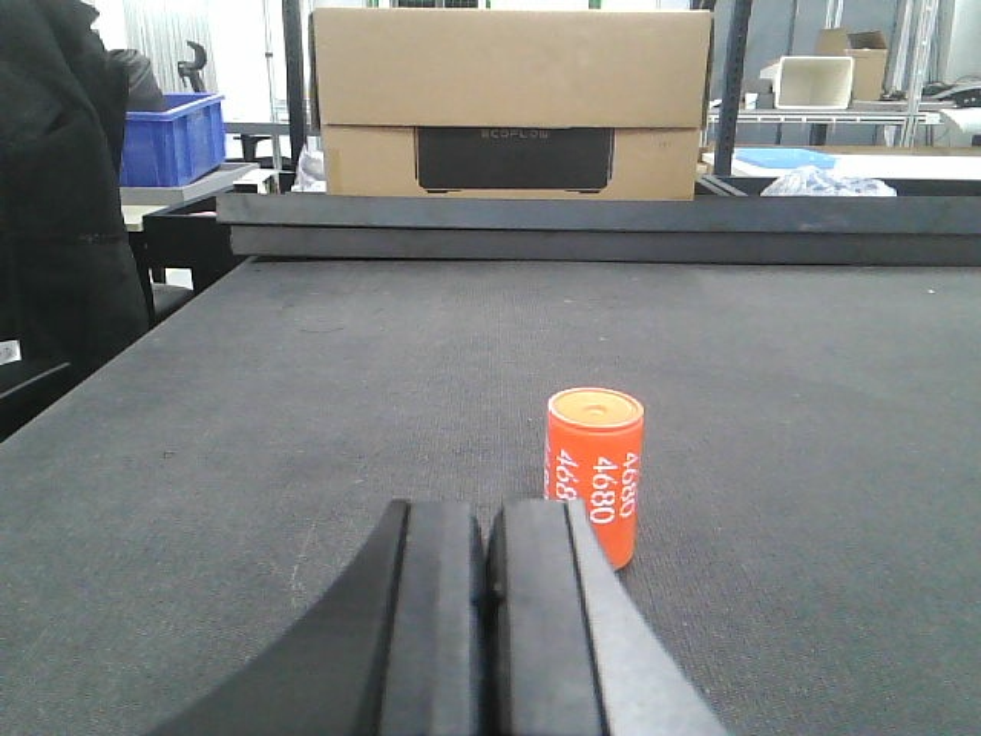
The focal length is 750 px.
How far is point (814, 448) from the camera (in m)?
0.489
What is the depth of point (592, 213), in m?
0.896
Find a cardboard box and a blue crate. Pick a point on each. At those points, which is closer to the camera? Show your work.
Cardboard box: pixel (509, 105), depth ≈ 87.7 cm
Blue crate: pixel (170, 137), depth ≈ 141.5 cm
Compare the depths: 87.7 < 141.5
Closer to the camera: cardboard box
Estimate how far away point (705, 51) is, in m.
0.912
